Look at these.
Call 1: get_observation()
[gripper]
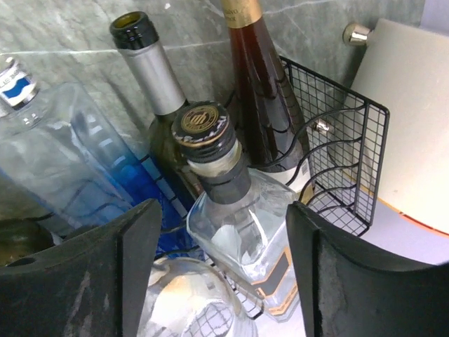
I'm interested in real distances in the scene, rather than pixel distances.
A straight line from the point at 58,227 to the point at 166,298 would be 0.128 metres long.
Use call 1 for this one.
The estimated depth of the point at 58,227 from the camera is 0.305 metres.
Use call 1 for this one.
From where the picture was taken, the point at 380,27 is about 0.326 metres away.
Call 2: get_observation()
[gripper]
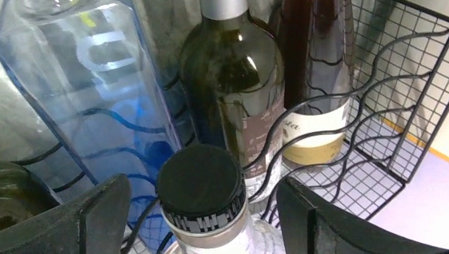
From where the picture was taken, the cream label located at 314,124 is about 0.326 metres away.
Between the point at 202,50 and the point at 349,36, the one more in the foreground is the point at 202,50.
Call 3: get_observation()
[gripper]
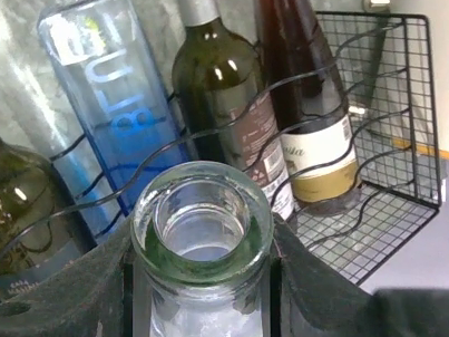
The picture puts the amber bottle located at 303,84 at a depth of 0.429 metres.
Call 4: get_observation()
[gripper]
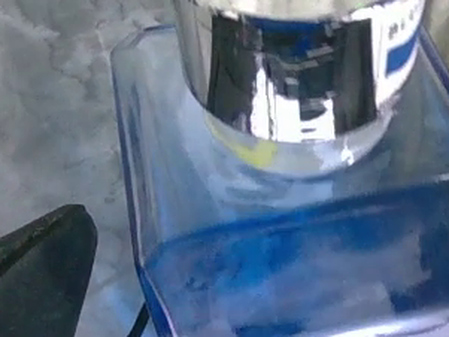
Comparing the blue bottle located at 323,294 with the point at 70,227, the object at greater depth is the point at 70,227.
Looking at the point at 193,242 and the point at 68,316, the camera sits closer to the point at 193,242.
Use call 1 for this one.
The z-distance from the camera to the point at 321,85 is 0.405 metres.
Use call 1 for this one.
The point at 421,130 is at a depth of 0.281 metres.
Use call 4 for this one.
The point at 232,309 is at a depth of 0.099 metres.
